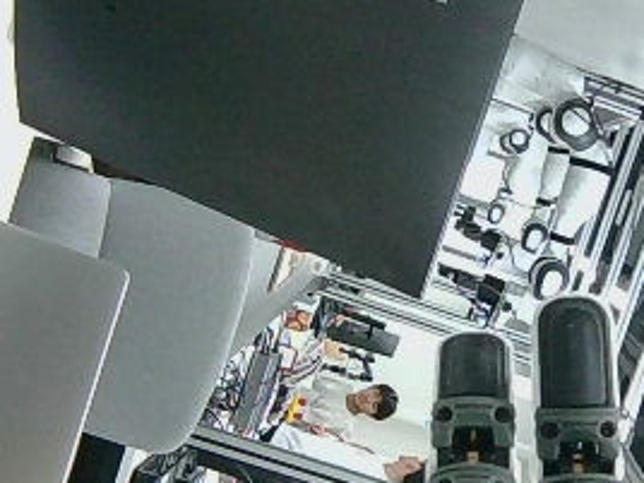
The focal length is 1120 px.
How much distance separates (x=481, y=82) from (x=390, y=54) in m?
0.06

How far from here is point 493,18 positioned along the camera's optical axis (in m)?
0.64

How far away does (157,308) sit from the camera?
1935 millimetres

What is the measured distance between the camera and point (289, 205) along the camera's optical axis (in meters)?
0.77

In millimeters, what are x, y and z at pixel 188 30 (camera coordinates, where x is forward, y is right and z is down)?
(724, -81, -131)

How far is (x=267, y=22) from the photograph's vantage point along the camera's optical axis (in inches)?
27.43

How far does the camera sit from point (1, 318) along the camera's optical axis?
84.4cm

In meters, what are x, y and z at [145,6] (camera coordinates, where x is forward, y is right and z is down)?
(0.729, -0.108, -0.146)

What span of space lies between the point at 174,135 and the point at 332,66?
0.451 ft

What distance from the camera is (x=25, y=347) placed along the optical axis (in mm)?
838

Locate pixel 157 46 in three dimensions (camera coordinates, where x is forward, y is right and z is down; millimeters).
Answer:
(742, -102, -123)

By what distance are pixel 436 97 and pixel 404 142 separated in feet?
0.13

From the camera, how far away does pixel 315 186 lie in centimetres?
74.8

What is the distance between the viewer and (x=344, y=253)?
770 millimetres

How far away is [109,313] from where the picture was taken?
2.674 ft
